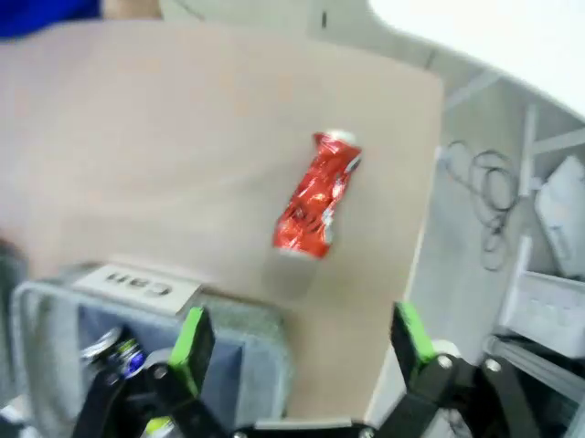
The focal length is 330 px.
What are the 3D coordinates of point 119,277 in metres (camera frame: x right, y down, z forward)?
(-0.177, 0.053, 0.302)

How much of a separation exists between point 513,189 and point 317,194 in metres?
1.36

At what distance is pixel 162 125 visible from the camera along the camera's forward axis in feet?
1.09

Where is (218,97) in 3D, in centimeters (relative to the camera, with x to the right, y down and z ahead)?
(-8.1, -14.0, 33.4)

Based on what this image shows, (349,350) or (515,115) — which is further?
(515,115)

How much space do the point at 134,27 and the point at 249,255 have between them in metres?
0.32

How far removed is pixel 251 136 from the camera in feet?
1.10

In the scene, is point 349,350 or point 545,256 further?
point 545,256

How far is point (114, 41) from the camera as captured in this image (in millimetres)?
330

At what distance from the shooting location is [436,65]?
121.9 cm

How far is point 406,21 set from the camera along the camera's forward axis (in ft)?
1.13

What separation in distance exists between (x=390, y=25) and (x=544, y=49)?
0.27 m

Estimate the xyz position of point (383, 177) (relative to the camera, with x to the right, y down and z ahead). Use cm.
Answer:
(9.6, -5.1, 33.9)

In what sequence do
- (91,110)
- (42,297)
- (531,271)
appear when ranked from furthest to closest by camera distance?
1. (531,271)
2. (91,110)
3. (42,297)

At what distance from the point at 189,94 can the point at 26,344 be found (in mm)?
334

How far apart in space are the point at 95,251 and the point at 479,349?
4.931 feet

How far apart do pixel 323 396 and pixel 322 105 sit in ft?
1.06

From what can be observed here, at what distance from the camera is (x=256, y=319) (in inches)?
11.83

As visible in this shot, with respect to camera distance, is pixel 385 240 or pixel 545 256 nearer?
pixel 385 240

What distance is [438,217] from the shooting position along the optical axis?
48.87 inches

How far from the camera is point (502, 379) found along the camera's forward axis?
0.254 feet

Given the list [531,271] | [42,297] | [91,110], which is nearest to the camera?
[42,297]

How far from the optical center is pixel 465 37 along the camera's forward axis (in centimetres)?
34.6
